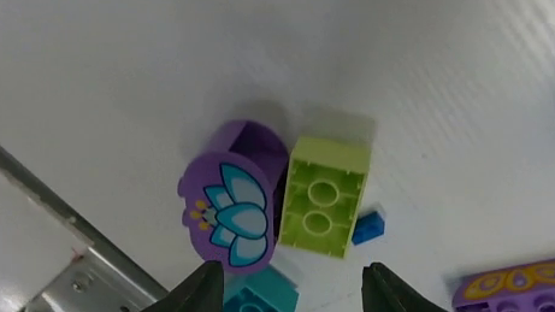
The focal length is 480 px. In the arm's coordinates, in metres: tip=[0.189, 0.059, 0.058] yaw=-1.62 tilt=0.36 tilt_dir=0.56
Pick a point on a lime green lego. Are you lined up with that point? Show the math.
Lime green lego: at (328, 169)
Where the gripper would land: (320, 185)
Offset right in the picture ≈ 0.003 m
Offset up in the picture ≈ 0.006 m
Picture right, in the arm's axes = (cos(yaw), sin(yaw)) = (cos(-1.62), sin(-1.62)) = (-0.049, -0.999)
Picture up, in the arm's axes = (-sin(yaw), cos(yaw)) = (0.999, -0.049)
Move = offset right × picture right + offset up × picture up = 0.003 × (-0.049, -0.999) + 0.006 × (0.999, -0.049) = (0.006, -0.003) m
Goal = tip + move = (0.189, 0.059) + (0.006, -0.003) = (0.195, 0.056) m
Distance to move = √(0.006² + (-0.003)²) = 0.007 m
Lined up (within 0.02 m)? 0.007 < 0.02, so yes
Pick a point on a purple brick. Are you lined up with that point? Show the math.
Purple brick: at (547, 299)
Where the gripper would land: (320, 185)
Offset right in the picture ≈ 0.101 m
Offset up in the picture ≈ -0.047 m
Picture right, in the arm's axes = (cos(yaw), sin(yaw)) = (cos(-1.62), sin(-1.62)) = (-0.049, -0.999)
Picture up, in the arm's axes = (-sin(yaw), cos(yaw)) = (0.999, -0.049)
Move = offset right × picture right + offset up × picture up = 0.101 × (-0.049, -0.999) + (-0.047) × (0.999, -0.049) = (-0.052, -0.099) m
Goal = tip + move = (0.189, 0.059) + (-0.052, -0.099) = (0.137, -0.040) m
Distance to move = √((-0.052)² + (-0.099)²) = 0.112 m
Lined up (within 0.02 m)? 0.112 ≥ 0.02, so no
